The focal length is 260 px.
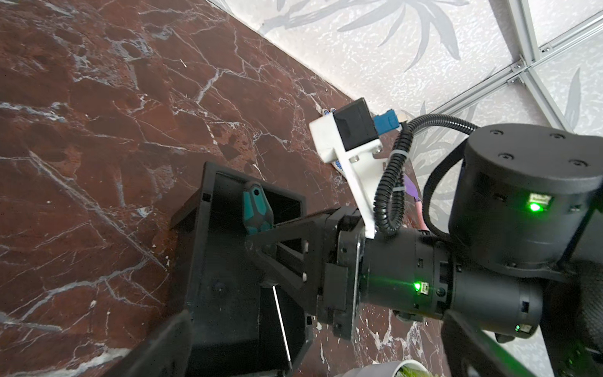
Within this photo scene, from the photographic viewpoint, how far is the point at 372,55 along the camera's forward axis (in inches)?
24.42

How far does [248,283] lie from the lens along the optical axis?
0.992 ft

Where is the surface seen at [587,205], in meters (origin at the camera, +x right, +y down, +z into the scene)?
(0.127, 0.007, 0.107)

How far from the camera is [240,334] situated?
0.909 feet

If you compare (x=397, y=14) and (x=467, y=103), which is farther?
(x=467, y=103)

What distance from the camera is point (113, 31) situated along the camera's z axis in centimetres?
30.3

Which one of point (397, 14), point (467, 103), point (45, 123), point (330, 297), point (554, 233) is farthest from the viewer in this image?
point (467, 103)

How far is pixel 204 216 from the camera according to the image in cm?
21.6

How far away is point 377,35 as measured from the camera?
1.875 ft

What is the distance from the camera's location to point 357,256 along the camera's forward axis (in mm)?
154

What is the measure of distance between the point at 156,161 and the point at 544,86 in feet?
2.955

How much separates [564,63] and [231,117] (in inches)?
33.01

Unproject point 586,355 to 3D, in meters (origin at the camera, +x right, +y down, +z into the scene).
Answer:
(0.142, 0.078, 0.122)

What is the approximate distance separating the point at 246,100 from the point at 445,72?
1.954 ft

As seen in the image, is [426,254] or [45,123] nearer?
[426,254]

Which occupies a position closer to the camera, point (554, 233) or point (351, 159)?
point (554, 233)

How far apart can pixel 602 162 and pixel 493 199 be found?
43 mm

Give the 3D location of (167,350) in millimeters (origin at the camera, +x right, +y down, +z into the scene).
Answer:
(-41, 46, 83)

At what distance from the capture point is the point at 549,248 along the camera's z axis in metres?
0.119

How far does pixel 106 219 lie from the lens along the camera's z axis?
23.9 cm

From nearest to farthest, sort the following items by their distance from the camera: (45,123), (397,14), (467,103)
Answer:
(45,123), (397,14), (467,103)

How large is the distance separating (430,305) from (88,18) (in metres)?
0.415

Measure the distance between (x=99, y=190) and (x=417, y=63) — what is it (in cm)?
70.9
